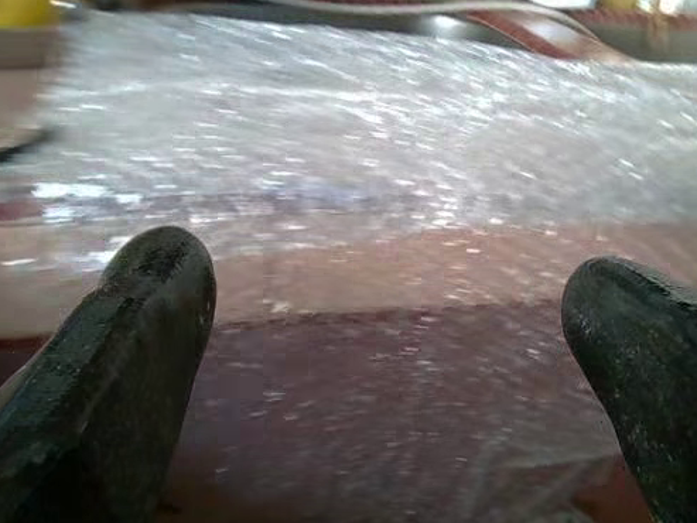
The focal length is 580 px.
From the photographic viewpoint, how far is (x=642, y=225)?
10.97 inches

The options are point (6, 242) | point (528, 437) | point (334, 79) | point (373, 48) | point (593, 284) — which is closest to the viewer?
point (593, 284)

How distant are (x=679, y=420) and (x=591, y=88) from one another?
32.4 centimetres

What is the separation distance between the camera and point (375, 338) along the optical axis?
325 mm

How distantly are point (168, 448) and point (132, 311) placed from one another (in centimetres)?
2.3

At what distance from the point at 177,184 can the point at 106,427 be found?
193 mm

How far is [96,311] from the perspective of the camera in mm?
73

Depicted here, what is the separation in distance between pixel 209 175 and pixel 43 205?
0.07 metres

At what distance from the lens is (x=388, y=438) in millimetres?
398

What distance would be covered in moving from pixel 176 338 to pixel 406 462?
371 millimetres

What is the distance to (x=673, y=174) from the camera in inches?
11.71

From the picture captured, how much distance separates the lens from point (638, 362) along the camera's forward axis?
7.9 centimetres

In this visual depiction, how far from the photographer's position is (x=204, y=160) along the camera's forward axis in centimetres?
25.4

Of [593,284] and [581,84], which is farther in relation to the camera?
[581,84]

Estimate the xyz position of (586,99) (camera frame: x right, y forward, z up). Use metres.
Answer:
(0.143, 0.335, 0.097)

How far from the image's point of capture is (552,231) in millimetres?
270

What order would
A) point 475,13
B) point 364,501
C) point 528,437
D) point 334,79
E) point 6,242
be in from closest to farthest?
point 6,242, point 334,79, point 528,437, point 364,501, point 475,13

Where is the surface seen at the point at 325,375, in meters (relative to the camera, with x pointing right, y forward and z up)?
(-0.014, 0.346, -0.068)

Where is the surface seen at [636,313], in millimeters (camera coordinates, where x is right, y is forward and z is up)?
(41, 80, -7)

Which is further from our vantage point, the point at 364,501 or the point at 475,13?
the point at 475,13

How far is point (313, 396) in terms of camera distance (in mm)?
360

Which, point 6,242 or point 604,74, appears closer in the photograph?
point 6,242

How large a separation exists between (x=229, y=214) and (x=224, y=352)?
0.343 feet
